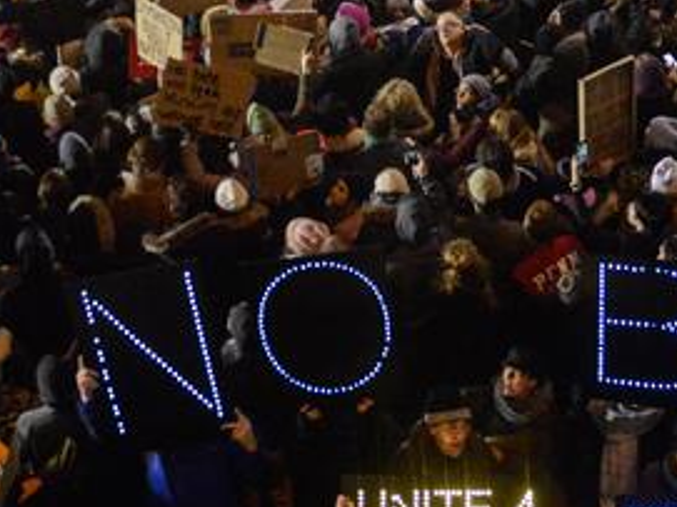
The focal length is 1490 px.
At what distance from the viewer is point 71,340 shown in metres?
7.23

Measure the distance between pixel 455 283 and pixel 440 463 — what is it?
2.94 ft

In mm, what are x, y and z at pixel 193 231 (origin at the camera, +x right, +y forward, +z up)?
(-717, 7387, 112)

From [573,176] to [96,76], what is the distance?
3.35 meters

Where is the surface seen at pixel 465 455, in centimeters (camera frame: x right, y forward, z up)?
(50, 594, -80)

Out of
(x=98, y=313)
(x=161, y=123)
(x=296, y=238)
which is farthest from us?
(x=161, y=123)

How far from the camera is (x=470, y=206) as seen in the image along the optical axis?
24.9 ft

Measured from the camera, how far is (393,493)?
5.90 metres

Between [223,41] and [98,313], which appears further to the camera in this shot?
[223,41]

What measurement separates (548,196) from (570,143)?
0.79m

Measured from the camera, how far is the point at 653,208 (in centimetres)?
705

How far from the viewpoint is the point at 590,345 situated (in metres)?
6.20

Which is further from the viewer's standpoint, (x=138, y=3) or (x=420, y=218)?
(x=138, y=3)

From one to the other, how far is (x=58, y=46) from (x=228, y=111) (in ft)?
8.06

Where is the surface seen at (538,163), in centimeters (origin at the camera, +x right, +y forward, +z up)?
(107, 792, 48)

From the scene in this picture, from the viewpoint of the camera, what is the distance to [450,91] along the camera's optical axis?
928 centimetres

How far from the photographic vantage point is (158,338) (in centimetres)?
593

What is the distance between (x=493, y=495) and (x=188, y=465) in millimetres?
1264

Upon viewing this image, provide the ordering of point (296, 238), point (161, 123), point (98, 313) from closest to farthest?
1. point (98, 313)
2. point (296, 238)
3. point (161, 123)

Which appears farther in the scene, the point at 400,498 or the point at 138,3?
the point at 138,3

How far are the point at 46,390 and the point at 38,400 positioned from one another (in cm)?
37

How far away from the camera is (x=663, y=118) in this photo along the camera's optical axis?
26.5 ft

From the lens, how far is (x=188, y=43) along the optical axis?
9.79m
